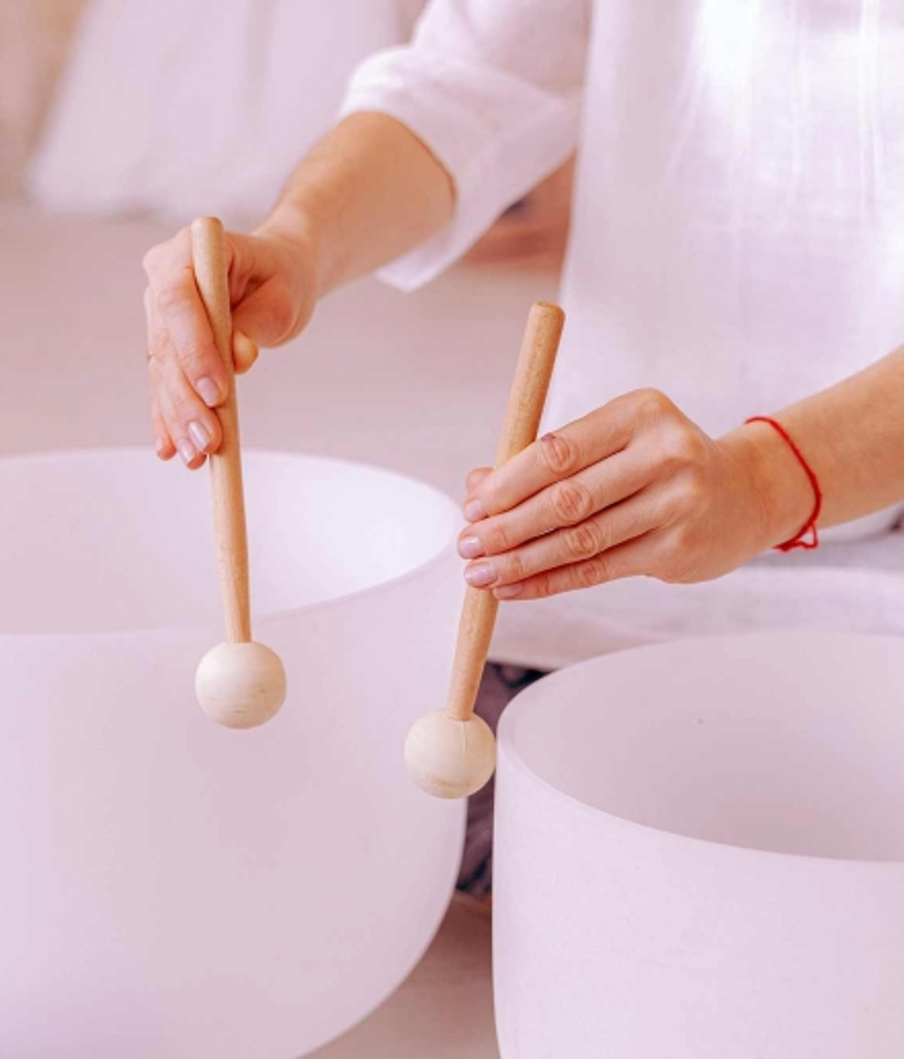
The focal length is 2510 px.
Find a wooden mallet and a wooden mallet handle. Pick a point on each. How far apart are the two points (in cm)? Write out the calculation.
Wooden mallet: pixel (236, 660), depth ≈ 103.7 cm
Wooden mallet handle: pixel (507, 449), depth ≈ 104.4 cm
Gap in the image plane ≈ 14.2 cm
Depth gap = 104.4 − 103.7 = 0.7 cm
Total distance = √(gap in the image plane² + depth gap²) = √(14.2² + 0.7²) = 14.2 cm
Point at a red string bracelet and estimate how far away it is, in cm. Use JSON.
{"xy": [812, 482], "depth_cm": 115.9}
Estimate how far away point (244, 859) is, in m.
1.125
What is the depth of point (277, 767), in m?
1.124
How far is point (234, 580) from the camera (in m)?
1.073
